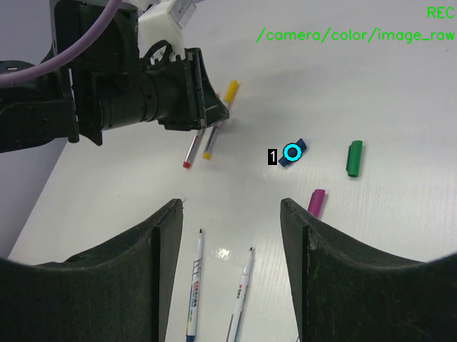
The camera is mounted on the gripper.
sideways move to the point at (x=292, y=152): Right 75mm.
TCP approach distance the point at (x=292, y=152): 160mm.
